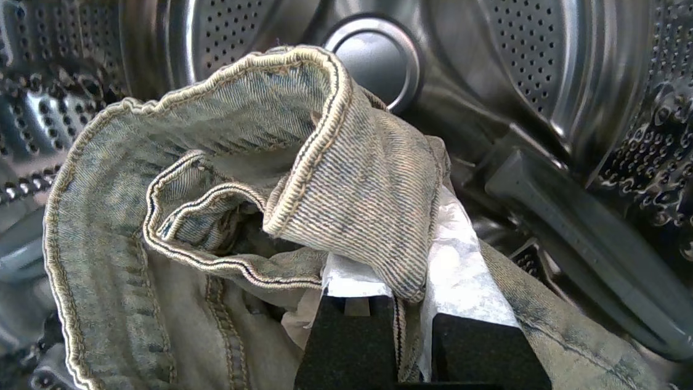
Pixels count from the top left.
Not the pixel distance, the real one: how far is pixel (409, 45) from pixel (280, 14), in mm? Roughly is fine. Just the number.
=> 155
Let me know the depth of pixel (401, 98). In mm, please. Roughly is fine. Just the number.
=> 470
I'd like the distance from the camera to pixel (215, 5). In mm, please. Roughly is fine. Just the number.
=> 473
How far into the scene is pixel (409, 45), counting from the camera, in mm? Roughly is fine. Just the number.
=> 450
